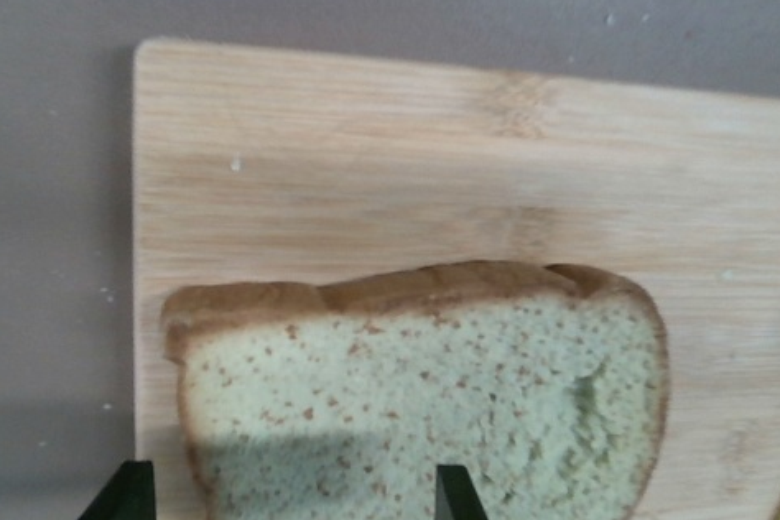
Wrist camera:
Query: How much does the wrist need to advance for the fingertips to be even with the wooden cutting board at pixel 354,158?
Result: around 12 millimeters
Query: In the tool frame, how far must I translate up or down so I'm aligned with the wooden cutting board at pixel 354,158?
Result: up 85 millimeters
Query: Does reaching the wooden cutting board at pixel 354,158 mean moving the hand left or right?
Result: right
